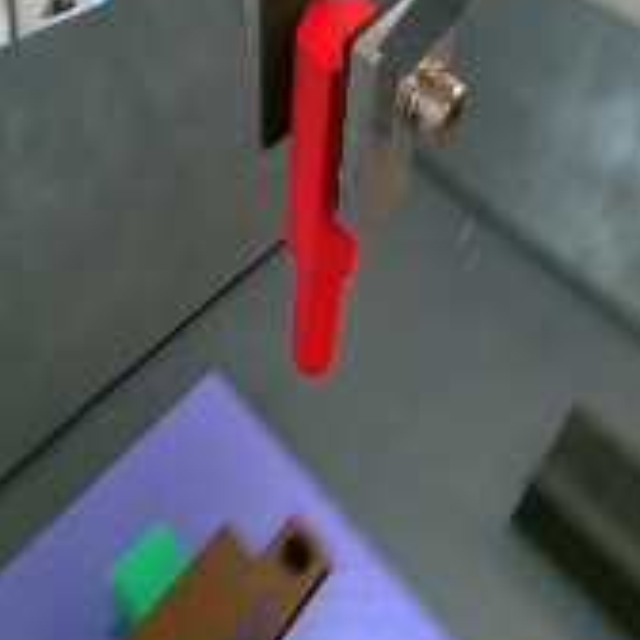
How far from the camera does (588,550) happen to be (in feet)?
1.368

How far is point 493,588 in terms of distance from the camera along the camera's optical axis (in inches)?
16.98

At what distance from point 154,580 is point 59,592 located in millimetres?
82

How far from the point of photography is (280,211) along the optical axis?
1.879 feet

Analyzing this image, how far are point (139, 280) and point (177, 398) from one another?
3.10 inches

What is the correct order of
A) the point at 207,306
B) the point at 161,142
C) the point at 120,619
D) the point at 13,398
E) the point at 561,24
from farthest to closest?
the point at 561,24
the point at 207,306
the point at 161,142
the point at 13,398
the point at 120,619

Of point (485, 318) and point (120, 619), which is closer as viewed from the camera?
point (120, 619)

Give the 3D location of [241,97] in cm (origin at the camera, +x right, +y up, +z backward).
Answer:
(-7.3, 15.5, -54.3)

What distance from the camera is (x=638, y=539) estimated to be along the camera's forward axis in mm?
459

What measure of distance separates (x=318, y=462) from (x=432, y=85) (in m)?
0.376

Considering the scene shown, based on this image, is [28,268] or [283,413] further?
[283,413]

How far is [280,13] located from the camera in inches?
4.96

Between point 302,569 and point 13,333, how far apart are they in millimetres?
240

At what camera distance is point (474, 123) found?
2.159ft

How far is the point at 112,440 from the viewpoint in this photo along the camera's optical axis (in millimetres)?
446

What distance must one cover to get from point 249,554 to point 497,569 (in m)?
0.234

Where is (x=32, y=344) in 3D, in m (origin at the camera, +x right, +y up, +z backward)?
(-0.210, -0.014, -0.425)

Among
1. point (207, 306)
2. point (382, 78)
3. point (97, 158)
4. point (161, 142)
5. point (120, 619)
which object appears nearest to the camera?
point (382, 78)

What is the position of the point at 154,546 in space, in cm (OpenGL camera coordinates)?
(-8.2, -8.4, -29.6)

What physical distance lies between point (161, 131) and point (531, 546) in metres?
0.379

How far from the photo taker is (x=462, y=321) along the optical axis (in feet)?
1.848

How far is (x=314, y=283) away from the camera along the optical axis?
16.7 cm

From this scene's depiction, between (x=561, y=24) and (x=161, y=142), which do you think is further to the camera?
(x=561, y=24)
